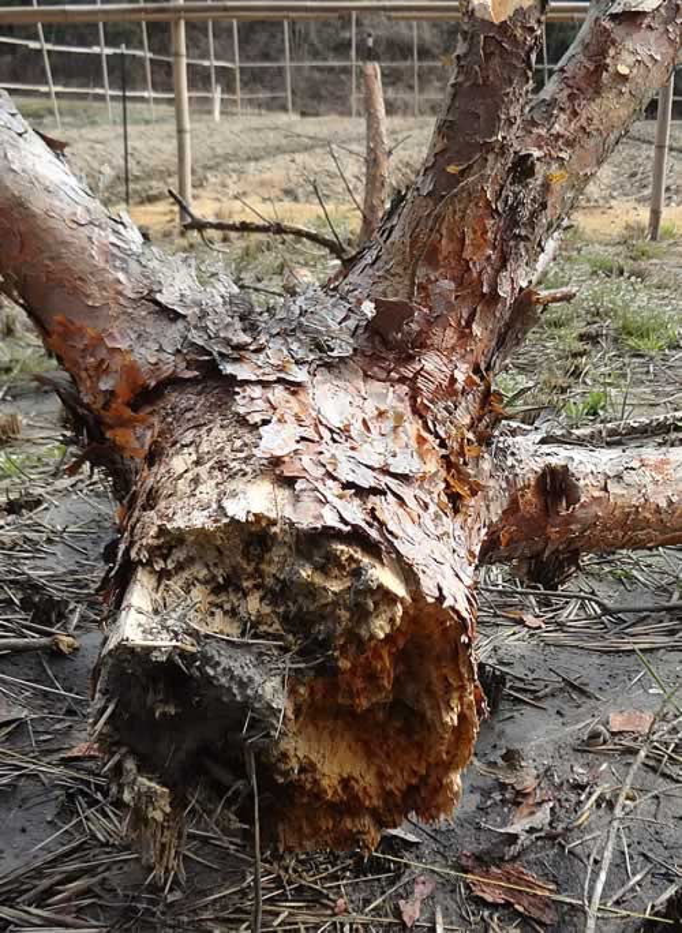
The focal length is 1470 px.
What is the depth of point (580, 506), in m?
1.43
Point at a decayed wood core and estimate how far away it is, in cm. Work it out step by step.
Location: (280, 644)
Edges: (145, 472), (423, 816)
Size in the image = √((423 − 145)² + (816 − 472)²) = 442 px
Physical size ≈ 34.1 cm
Depth = focal length × physical size / size in the image = 1470 × 34.1 / 442 = 113.4 cm
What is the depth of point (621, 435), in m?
1.91
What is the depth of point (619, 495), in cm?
144.1
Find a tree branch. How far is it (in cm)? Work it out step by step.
Location: (258, 228)
Edges: (168, 193), (345, 248)
Size in the image = √((345 − 168)² + (248 − 193)²) = 185 px
Physical size ≈ 26.9 cm
Depth = focal length × physical size / size in the image = 1470 × 26.9 / 185 = 213.7 cm
